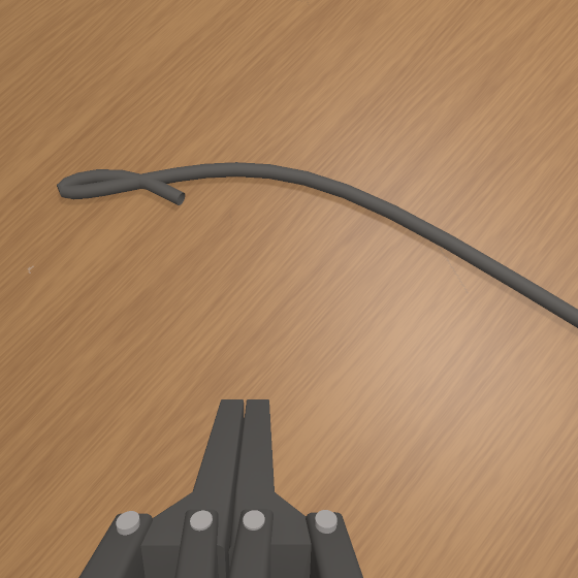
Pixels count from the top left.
The actual distance between the surface at (x=576, y=8) and the surface at (x=44, y=397) is close to 31 centimeters.
From where the picture was taken, the surface at (x=362, y=323) is about 18 centimeters away.
The photo places the surface at (x=78, y=505) at a depth of 17 centimeters.
The depth at the surface at (x=44, y=397) is 18 centimeters.
The depth of the surface at (x=348, y=13) is 22 centimeters.
From the surface at (x=405, y=134) to the surface at (x=348, y=13) it is 8 centimeters.
